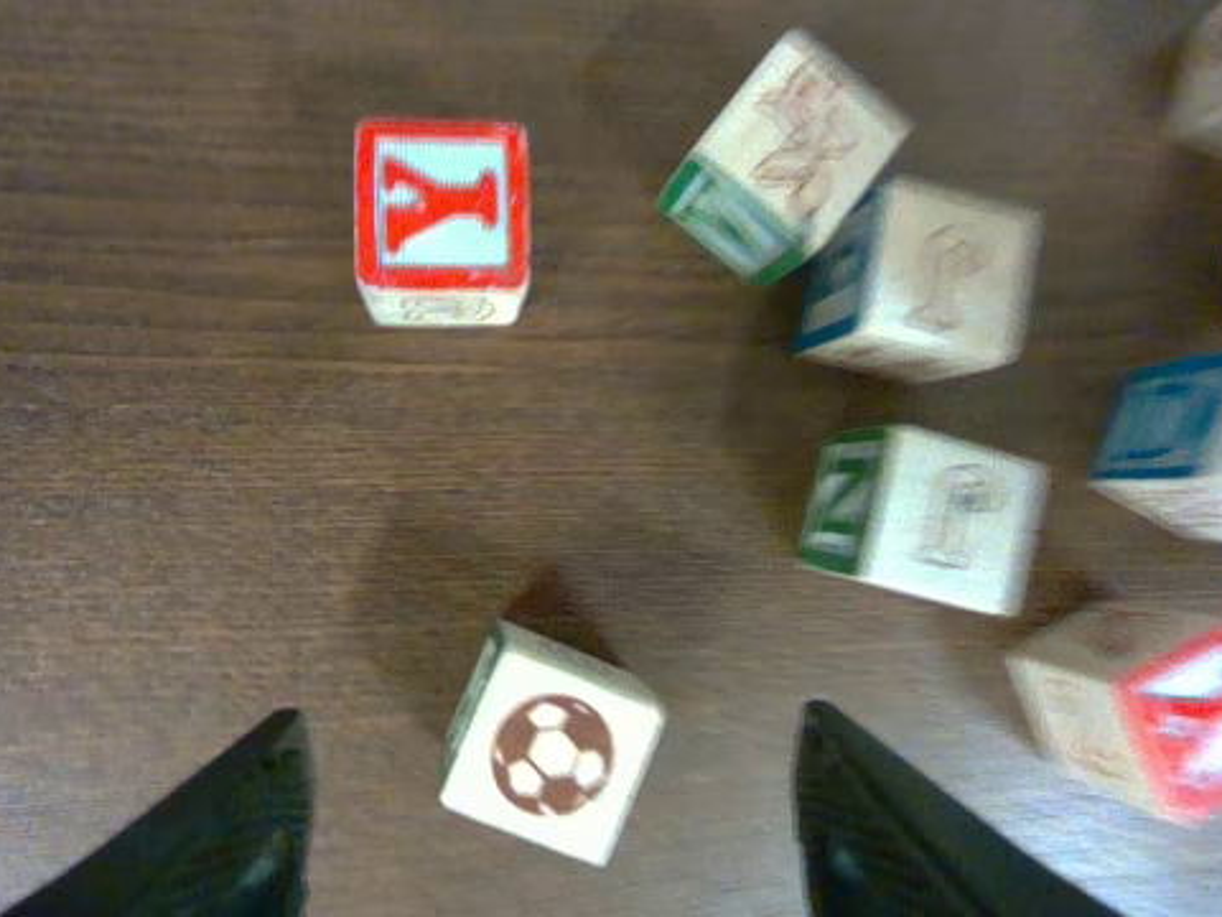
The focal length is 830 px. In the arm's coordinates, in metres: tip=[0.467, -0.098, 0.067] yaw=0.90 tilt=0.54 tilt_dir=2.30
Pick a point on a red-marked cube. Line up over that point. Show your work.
Red-marked cube: pixel (441, 169)
Where the gripper would land: (527, 676)
Gap right in the picture: about -0.017 m
Gap up in the picture: about 0.087 m
Picture right, in the arm's axes = (cos(yaw), sin(yaw)) = (cos(0.90), sin(0.90)) = (0.622, 0.783)
Picture up, in the arm's axes = (-sin(yaw), cos(yaw)) = (-0.783, 0.622)
Move = gap right * picture right + gap up * picture up = -0.017 * (0.622, 0.783) + 0.087 * (-0.783, 0.622) = (-0.079, 0.041) m
Goal = tip + move = (0.467, -0.098) + (-0.079, 0.041) = (0.388, -0.057) m
Distance to move = sqrt((-0.079)^2 + 0.041^2) = 0.089 m
Lined up before moving (within 0.02 m)? 0.089 >= 0.02, so no
